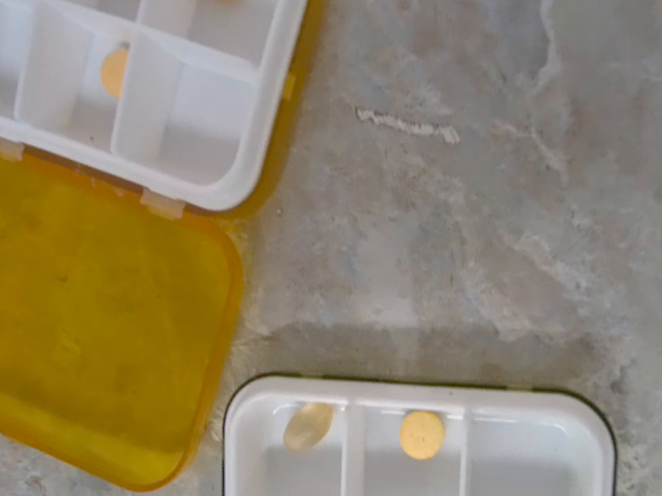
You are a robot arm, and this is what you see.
distance camera the orange-lidded pillbox seen at (116, 22)
(A) 8.8 cm (B) 16.2 cm
(B)
What is the depth value of the spot at (587, 41)?
(A) 14.0 cm (B) 23.0 cm (C) 5.2 cm (D) 8.5 cm
(A)
Please tell me the depth of the spot at (120, 161) as seen from the camera.
(A) 31.9 cm (B) 7.9 cm (C) 3.9 cm (D) 15.9 cm
(D)
Between the spot at (67, 432) and the spot at (621, 436), how far is it?
(A) 26.9 cm (B) 15.5 cm (C) 46.8 cm (D) 81.4 cm
(B)
depth from camera for the spot at (621, 436)
(A) 13.2 cm (B) 6.6 cm (C) 3.3 cm
(A)
Order the spot at (469, 46) and the spot at (67, 432) by distance to the camera: which is closest?
(A) the spot at (67, 432) (B) the spot at (469, 46)
(B)
How far into the scene is the spot at (250, 192), counting from the camera?
(A) 15.2 cm (B) 8.7 cm (C) 2.9 cm (D) 5.0 cm
(A)
How far back from the lens is the spot at (118, 180)?
(A) 17.3 cm (B) 11.6 cm (C) 5.3 cm (D) 7.8 cm
(A)
